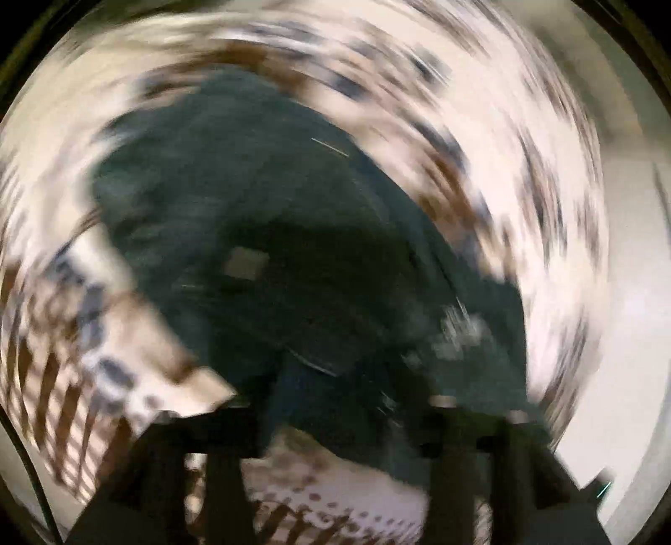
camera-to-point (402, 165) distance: 24 cm
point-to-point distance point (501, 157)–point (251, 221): 38 cm
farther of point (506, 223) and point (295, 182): point (506, 223)
